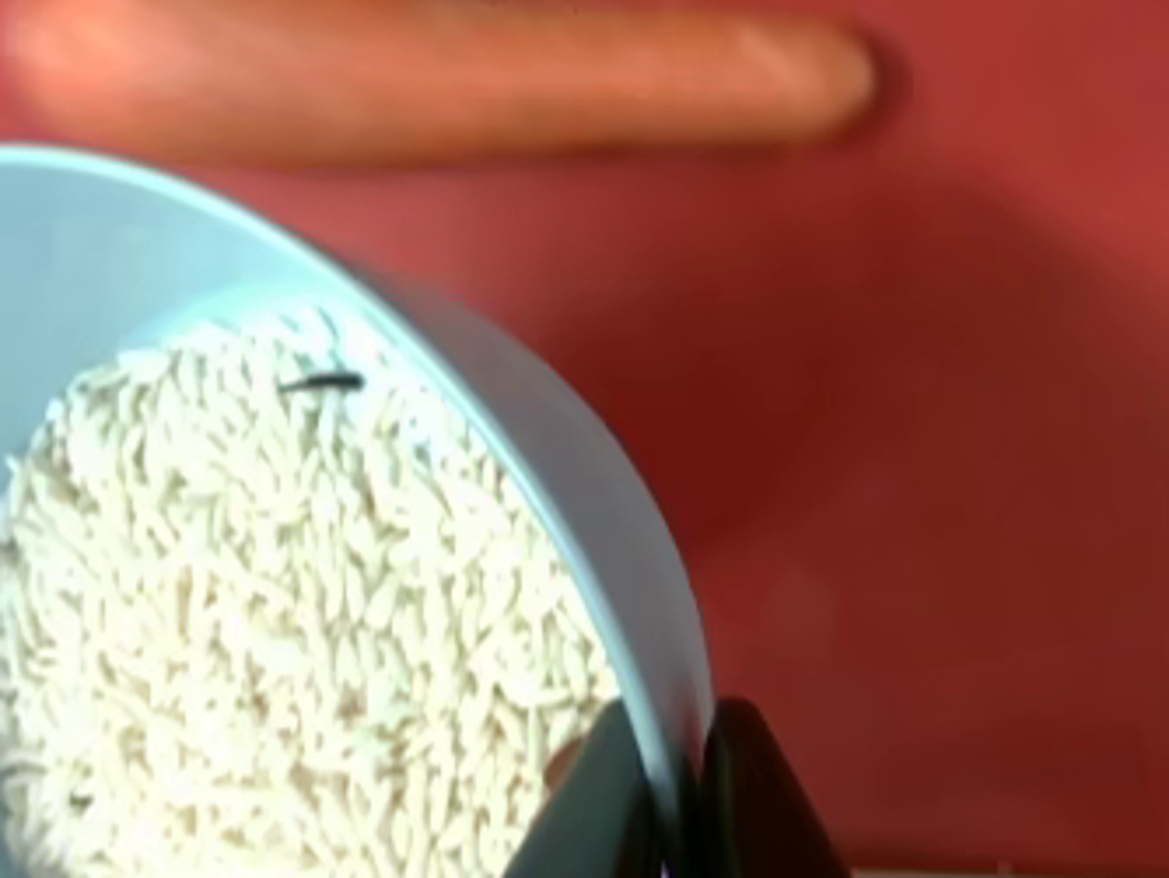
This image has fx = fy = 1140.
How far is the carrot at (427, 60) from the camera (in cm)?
17.6
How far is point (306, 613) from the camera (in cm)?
13.2
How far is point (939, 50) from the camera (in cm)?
18.0
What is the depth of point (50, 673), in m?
0.141
